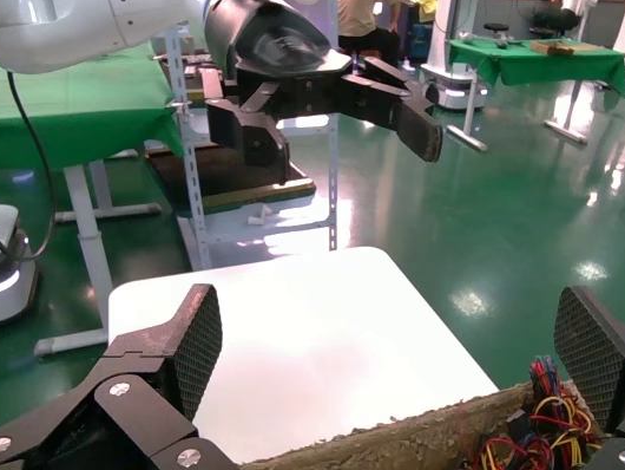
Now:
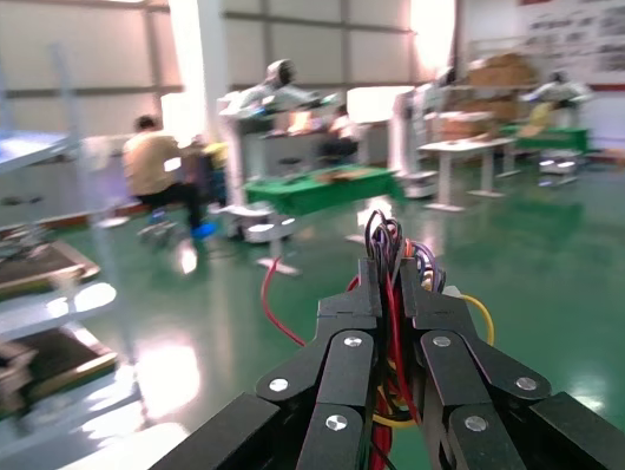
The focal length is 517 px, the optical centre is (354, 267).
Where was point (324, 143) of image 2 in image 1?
[540, 12]
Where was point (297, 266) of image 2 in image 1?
[484, 141]
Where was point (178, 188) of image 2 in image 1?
[379, 35]
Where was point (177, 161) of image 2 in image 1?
[382, 6]
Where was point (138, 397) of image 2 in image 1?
[331, 223]
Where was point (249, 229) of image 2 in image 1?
[443, 92]
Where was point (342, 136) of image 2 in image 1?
[564, 6]
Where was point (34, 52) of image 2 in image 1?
out of view
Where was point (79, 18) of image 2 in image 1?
out of view
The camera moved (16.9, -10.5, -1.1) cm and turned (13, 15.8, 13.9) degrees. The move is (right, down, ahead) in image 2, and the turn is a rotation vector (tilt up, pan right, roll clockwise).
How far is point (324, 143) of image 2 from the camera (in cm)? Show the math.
Same point in image 1: (540, 12)
Lens distortion: small
Corrected for the turn = (540, 12) rotated by (-13, -15.8, -13.9) degrees = (338, 136)
Disparity in x = 338 - 324 = 14 px
Pixels from centre = 338 - 354 = -16 px
Depth = (focal length · move right - pixels from centre · move ahead) / disparity = (517 · 16.9 - (-16) · (-1.1)) / 14 = (8737.3 - 17.6) / 14 = 8719.7 / 14 = 622.8 cm
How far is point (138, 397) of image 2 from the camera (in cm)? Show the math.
Same point in image 1: (331, 223)
Lens distortion: small
Corrected for the turn = (331, 223) rotated by (-13, -15.8, -13.9) degrees = (187, 367)
Disparity in x = 187 - 138 = 49 px
Pixels from centre = 187 - 354 = -167 px
Depth = (focal length · move right - pixels from centre · move ahead) / disparity = (517 · 16.9 - (-167) · (-1.1)) / 49 = (8737.3 - 183.7) / 49 = 8553.6 / 49 = 174.6 cm
